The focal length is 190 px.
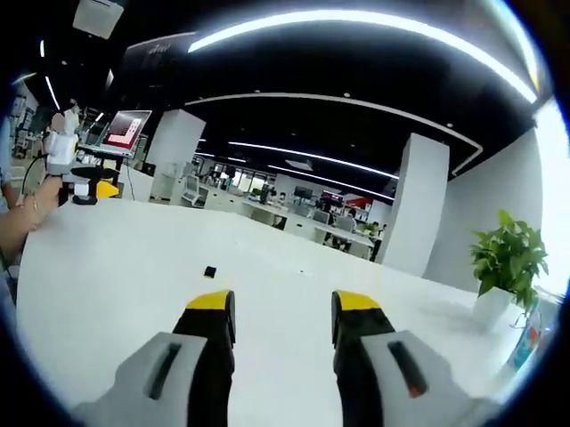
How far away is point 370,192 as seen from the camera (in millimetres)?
4018

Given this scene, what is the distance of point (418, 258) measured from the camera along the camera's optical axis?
6.490 ft

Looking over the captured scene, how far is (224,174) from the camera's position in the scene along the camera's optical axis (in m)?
4.293

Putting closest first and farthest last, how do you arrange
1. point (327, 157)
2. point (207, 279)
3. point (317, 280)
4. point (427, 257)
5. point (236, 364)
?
point (236, 364), point (207, 279), point (317, 280), point (427, 257), point (327, 157)

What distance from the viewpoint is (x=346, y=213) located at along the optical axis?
13.664 feet

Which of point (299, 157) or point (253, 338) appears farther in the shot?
point (299, 157)

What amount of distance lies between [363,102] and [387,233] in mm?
1872

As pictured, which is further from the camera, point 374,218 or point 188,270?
point 374,218

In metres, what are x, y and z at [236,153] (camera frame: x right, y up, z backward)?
(-1.166, 1.400, -4.268)

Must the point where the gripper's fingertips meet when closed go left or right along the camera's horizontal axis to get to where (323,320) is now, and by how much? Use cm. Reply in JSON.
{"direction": "right", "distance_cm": 5.5}

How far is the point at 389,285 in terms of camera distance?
1.857 ft

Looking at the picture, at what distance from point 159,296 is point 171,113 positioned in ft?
15.632

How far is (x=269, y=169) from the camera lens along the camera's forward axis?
4164mm

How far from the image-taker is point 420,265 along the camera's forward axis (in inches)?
76.74

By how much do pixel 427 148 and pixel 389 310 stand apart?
8.671 ft

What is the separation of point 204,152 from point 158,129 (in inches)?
55.02

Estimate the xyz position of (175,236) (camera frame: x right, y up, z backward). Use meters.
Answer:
(-0.296, -0.067, -0.441)

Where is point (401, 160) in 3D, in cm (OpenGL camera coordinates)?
(231.4, 101.7, -312.6)

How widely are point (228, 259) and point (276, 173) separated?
3985mm

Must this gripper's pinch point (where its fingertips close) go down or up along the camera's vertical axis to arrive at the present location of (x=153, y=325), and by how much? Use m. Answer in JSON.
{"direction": "down", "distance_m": 0.072}

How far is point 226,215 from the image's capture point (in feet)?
3.383

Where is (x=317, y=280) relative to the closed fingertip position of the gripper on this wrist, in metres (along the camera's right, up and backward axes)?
(0.075, -0.127, -0.340)

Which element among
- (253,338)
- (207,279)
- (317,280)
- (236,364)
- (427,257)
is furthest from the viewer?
(427,257)

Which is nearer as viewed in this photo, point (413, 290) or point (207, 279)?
point (207, 279)

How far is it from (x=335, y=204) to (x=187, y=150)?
3.640 metres

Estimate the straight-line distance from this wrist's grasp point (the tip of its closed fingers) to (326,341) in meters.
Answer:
0.168

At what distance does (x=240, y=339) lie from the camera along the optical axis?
18.4cm
